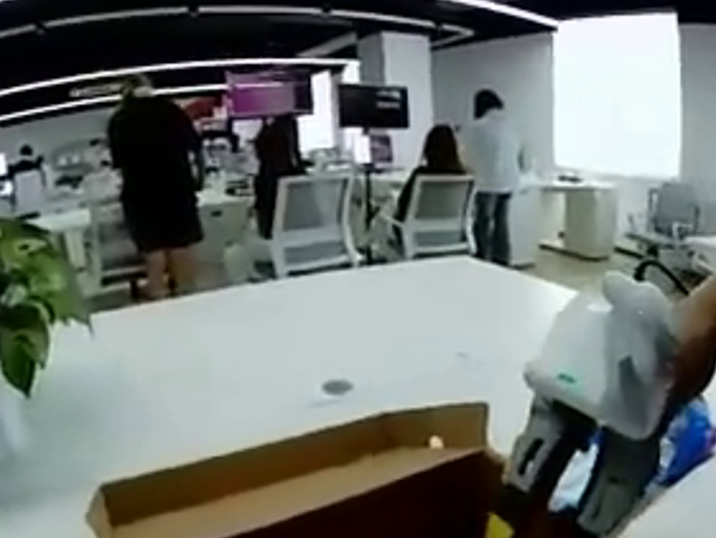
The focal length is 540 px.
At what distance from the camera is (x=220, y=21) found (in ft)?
19.956

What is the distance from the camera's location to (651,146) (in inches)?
190.68

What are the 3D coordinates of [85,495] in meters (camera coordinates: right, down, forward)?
(-0.283, 0.224, 0.468)

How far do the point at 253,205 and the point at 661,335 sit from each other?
286.2 cm

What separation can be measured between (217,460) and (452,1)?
18.211 ft

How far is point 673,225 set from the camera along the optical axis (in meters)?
4.162

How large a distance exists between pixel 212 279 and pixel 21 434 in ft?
8.541

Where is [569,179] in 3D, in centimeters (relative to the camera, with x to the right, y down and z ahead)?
(210.0, -96.5, 508.0)

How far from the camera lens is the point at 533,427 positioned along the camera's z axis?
0.311 meters

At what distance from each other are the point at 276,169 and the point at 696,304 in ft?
8.964

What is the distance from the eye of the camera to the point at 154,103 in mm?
2612

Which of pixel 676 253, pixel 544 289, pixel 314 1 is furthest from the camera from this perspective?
pixel 314 1

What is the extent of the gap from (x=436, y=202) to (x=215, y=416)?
8.846ft

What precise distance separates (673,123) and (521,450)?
551.8 cm

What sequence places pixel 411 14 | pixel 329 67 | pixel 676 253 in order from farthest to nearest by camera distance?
1. pixel 329 67
2. pixel 411 14
3. pixel 676 253

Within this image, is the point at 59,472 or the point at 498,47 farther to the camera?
the point at 498,47

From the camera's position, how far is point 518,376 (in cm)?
74.2

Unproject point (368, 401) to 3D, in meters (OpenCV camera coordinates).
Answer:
(0.014, 0.168, 0.674)

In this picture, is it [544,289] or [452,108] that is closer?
[544,289]

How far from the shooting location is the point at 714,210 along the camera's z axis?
361.9 cm

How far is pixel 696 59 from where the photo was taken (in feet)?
13.976

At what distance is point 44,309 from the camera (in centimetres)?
57.8
